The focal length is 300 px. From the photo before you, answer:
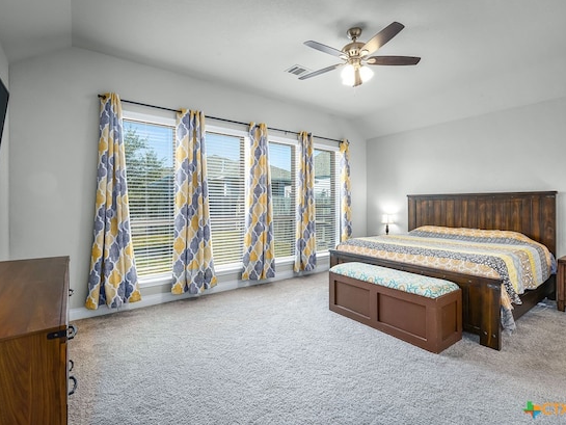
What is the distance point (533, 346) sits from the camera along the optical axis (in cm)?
272

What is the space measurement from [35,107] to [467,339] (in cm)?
491

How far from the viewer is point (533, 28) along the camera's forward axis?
9.79 feet

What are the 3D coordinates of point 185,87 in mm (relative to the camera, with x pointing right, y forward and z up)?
(-1334, 4046, 1701)

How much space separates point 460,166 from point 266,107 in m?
3.46

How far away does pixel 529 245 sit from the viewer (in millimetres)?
3819

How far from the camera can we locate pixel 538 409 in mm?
1893

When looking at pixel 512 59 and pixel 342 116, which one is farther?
pixel 342 116

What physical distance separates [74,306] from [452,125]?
6177 millimetres

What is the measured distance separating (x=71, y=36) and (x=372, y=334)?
14.1 ft

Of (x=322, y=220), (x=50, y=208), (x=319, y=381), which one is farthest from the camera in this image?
(x=322, y=220)

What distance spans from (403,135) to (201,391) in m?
5.57

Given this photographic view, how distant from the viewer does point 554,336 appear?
9.62 ft

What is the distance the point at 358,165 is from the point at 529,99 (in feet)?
9.55

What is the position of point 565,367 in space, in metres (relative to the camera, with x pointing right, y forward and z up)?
(2.21, 2.38, -1.21)

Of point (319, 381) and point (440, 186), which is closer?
point (319, 381)

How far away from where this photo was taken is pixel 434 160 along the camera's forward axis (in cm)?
548

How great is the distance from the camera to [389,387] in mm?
2122

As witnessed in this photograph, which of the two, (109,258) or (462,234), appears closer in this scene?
(109,258)

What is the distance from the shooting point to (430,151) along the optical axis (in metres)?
5.54

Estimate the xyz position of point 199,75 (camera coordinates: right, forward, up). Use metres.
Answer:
(-1.13, 4.03, 1.86)

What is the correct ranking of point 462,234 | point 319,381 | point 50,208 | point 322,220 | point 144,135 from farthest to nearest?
point 322,220 > point 462,234 > point 144,135 > point 50,208 > point 319,381

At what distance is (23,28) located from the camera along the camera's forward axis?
98.9 inches
